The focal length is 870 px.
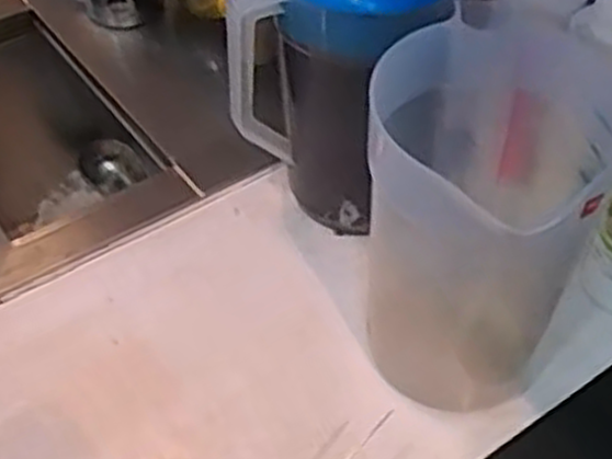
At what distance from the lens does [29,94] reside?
1237 millimetres

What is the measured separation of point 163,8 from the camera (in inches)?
41.49

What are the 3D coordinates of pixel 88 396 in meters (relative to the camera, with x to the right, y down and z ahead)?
(-0.178, 0.136, 0.719)

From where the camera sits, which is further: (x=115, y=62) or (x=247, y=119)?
(x=115, y=62)

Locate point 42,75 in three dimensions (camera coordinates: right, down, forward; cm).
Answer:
(-35.3, -20.7, 118.5)

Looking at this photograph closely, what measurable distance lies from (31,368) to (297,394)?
0.226 meters

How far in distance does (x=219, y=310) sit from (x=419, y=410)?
0.663ft

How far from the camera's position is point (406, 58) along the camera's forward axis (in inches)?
23.68

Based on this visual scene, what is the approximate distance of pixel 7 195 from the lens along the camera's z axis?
1.462 m

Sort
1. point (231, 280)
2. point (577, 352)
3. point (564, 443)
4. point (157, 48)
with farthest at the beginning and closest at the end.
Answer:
point (157, 48) → point (231, 280) → point (577, 352) → point (564, 443)

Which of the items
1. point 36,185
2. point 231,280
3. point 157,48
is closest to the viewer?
point 231,280

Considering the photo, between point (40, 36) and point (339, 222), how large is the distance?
0.501m

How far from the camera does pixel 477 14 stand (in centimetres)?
65.5

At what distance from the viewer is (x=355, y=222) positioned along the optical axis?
80.4cm

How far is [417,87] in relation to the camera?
0.625 m

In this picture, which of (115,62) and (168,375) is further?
(115,62)

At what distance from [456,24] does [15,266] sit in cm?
45.2

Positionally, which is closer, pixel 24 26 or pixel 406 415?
pixel 406 415

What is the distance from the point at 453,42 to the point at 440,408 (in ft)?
0.949

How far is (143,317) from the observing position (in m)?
0.779

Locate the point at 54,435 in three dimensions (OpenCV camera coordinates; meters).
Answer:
(-0.198, 0.163, 0.694)

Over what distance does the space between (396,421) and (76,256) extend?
333mm

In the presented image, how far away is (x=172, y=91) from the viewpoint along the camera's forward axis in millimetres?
1007
